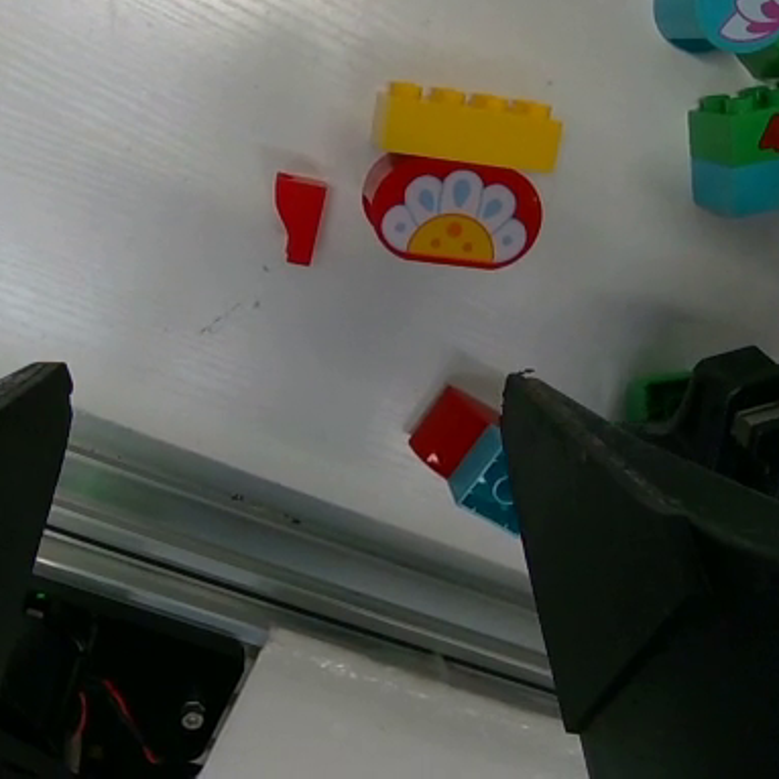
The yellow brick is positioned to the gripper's right.
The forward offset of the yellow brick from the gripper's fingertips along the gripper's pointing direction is 14.5 centimetres.
